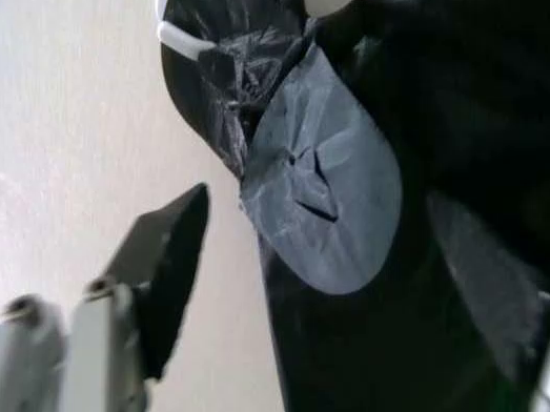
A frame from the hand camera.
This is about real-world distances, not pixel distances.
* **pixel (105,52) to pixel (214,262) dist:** 13 cm
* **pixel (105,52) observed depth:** 20 cm
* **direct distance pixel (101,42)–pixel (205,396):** 26 cm
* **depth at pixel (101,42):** 20 cm
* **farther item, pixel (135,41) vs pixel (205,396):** pixel (205,396)
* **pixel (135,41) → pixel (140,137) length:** 5 cm
